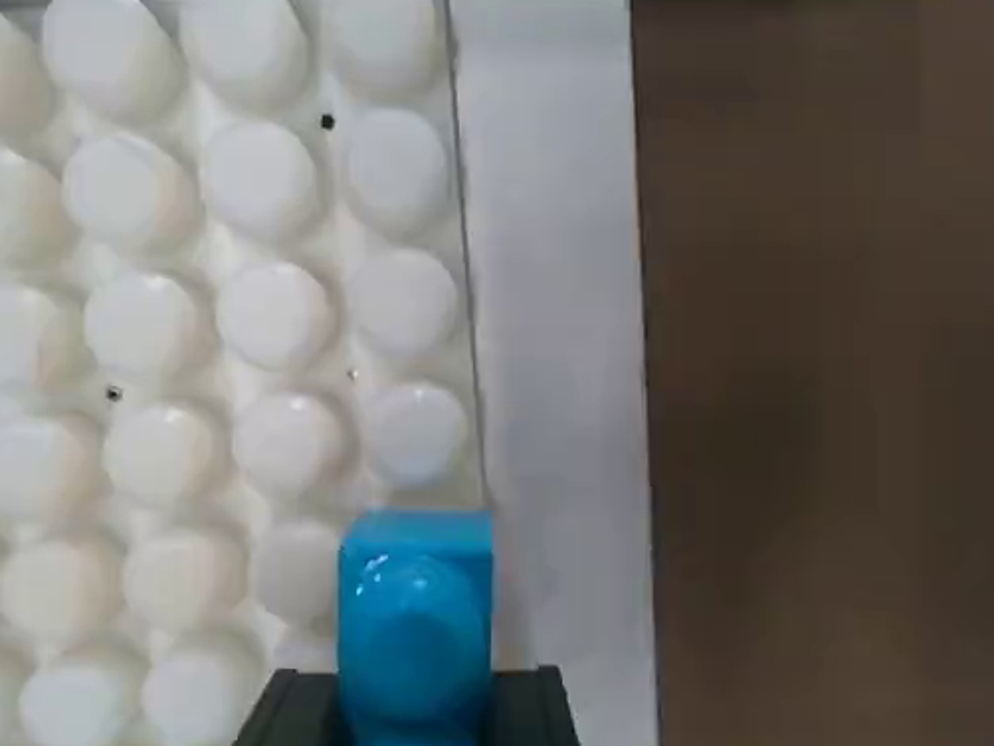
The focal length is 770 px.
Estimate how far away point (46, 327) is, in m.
0.181
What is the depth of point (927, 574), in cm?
22.7
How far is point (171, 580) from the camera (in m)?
0.190
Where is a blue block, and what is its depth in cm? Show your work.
Location: (414, 644)
Edge pixels: (345, 718), (480, 721)
Span in the image = sqrt((480 - 345)**2 + (721 - 718)**2) = 135 px
Physical span ~ 2.3 cm
Depth = focal length * physical span / span in the image = 770 * 2.3 / 135 = 13.1 cm
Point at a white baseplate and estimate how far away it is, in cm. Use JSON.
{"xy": [86, 359], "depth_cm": 19.0}
